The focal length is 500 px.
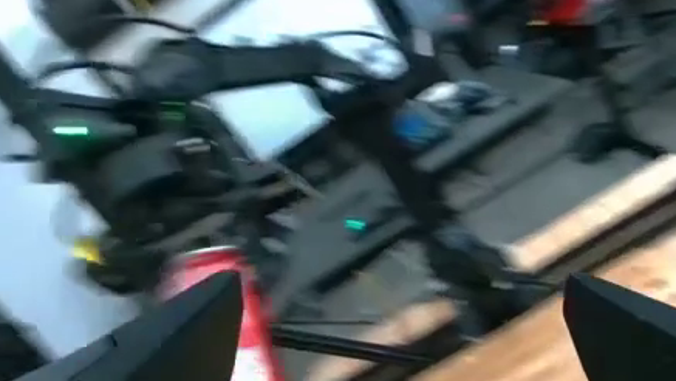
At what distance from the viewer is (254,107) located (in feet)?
10.906

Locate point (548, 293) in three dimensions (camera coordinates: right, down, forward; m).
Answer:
(0.309, 0.151, 0.714)

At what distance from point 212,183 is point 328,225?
100.0cm

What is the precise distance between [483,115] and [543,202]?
1.687 meters

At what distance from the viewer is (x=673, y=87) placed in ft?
9.369

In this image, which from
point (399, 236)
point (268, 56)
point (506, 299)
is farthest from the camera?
point (399, 236)

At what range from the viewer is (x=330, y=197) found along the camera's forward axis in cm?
162.4

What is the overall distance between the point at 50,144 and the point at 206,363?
0.391 meters

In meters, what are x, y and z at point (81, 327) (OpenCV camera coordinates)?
(-1.414, 0.757, 2.821)

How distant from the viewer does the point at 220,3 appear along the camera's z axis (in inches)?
134.78

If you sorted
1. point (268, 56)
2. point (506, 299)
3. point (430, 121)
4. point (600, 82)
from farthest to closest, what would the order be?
1. point (600, 82)
2. point (430, 121)
3. point (506, 299)
4. point (268, 56)

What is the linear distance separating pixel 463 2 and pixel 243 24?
241.4 cm

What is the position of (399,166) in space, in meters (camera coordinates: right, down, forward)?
(0.083, -0.031, 0.661)

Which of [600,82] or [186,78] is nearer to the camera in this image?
[186,78]

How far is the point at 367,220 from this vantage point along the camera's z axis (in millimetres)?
1191

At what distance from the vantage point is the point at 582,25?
2.314m

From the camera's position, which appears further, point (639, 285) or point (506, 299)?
point (506, 299)

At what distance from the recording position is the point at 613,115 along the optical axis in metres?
2.655

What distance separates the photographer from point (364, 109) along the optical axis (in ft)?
2.062

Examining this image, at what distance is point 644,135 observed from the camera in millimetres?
2621

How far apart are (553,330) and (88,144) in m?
0.430

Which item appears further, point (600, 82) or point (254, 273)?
point (600, 82)

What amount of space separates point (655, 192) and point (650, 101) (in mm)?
2564
